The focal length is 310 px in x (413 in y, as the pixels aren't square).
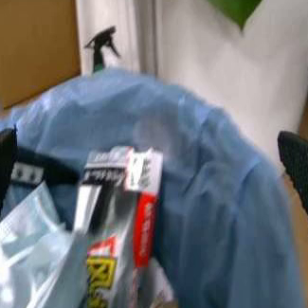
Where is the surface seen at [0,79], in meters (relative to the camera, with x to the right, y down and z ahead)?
(-0.535, -0.193, 0.999)

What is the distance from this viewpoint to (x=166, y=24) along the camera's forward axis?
2.320 feet

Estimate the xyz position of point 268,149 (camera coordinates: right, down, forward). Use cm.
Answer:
(25.5, -0.9, 72.6)

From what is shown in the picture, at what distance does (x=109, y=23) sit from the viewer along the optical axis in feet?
3.069

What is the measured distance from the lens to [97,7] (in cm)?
93.0

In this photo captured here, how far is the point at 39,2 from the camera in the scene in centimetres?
98.2

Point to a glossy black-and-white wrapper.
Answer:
(116, 225)

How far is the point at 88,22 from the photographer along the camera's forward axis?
3.058 feet

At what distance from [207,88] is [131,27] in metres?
0.358

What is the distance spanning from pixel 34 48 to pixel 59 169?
890 millimetres

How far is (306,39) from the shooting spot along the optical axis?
24.62 inches

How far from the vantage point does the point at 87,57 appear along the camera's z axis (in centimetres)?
96.3

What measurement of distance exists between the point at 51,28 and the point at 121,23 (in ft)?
0.971

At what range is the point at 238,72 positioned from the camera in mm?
629

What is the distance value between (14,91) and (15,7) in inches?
8.90
